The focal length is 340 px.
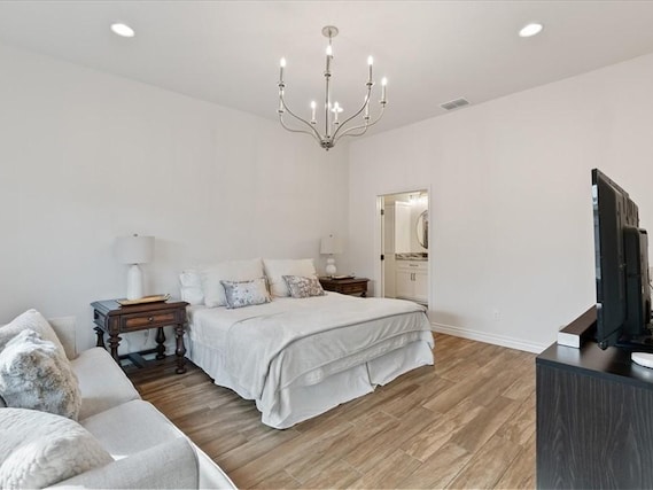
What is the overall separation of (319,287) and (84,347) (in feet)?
7.94

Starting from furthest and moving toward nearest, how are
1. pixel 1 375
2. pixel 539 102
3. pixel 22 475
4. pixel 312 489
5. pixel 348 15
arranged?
pixel 539 102 → pixel 348 15 → pixel 312 489 → pixel 1 375 → pixel 22 475

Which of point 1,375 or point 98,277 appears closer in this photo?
point 1,375

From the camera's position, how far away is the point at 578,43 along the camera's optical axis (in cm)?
282

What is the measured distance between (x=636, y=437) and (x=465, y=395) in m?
1.71

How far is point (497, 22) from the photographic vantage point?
8.33 feet

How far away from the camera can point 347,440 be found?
216 centimetres

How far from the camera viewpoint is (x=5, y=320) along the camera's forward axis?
9.41 ft

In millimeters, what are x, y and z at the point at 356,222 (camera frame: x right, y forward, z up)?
(494, 5594, 376)

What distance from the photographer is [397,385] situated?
2.95 meters

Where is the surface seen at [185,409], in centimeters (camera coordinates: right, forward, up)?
(-106, 256, -123)

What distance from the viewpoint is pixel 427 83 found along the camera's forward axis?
354cm

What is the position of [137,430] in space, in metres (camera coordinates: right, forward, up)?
(-0.82, 1.48, -0.81)

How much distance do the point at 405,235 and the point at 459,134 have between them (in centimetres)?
315

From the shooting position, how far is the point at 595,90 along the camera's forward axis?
329cm

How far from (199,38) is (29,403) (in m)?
2.71

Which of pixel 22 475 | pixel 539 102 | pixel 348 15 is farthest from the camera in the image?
pixel 539 102

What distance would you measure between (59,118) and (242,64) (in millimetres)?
1739

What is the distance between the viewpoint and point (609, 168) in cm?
322

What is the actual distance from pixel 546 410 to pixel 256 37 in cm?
306

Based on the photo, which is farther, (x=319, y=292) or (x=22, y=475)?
(x=319, y=292)

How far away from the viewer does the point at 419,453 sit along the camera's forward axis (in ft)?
6.62
